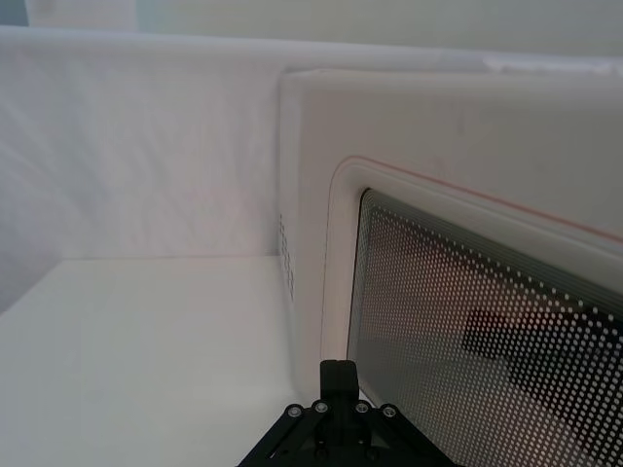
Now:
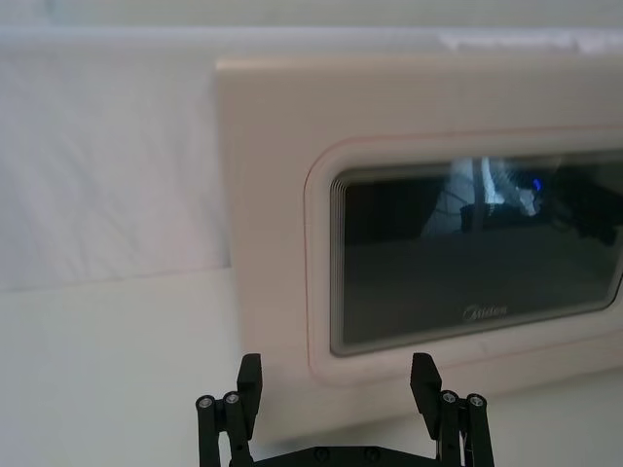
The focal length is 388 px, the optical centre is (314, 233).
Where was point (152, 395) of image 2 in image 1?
[208, 354]
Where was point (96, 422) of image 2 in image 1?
[163, 370]
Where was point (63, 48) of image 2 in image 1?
[155, 52]
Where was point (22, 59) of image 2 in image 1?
[121, 60]
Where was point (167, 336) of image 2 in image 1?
[220, 308]
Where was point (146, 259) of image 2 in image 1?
[201, 241]
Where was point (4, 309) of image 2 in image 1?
[80, 273]
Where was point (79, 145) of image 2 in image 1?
[156, 135]
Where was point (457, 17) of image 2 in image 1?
[502, 42]
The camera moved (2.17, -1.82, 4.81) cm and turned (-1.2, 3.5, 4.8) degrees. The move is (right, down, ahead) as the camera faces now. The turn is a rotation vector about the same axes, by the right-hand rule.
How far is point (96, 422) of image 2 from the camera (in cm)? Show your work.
In image 1: (163, 370)
Lens distortion: small
Without the rotation = (163, 370) rotated by (1.2, -3.5, -4.8) degrees = (148, 378)
Parallax in x = 148 − 96 = 52 px
Pixels from centre = 148 − 314 = -166 px
Depth = (focal length × move right − pixels from centre × move ahead) ÷ parallax = (388 × 2.17 − (-166) × 4.81) ÷ 52 = (841.96 − (-798.46)) ÷ 52 = 1640.42 ÷ 52 = 31.5 cm
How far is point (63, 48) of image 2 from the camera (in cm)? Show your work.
In image 1: (155, 52)
Lens distortion: small
Without the rotation = (155, 52) rotated by (1.2, -3.5, -4.8) degrees = (109, 52)
Parallax in x = 109 − 63 = 46 px
Pixels from centre = 109 − 314 = -205 px
Depth = (focal length × move right − pixels from centre × move ahead) ÷ parallax = (388 × 2.17 − (-205) × 4.81) ÷ 46 = (841.96 − (-986.05)) ÷ 46 = 1828.01 ÷ 46 = 39.7 cm
